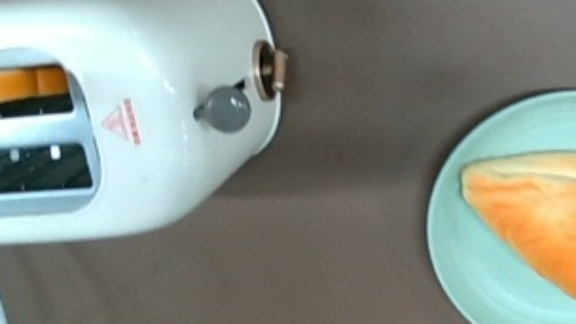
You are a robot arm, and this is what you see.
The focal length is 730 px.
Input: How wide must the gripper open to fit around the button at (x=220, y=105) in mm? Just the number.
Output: 24
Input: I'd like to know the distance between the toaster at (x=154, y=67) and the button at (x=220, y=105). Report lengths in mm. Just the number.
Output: 37
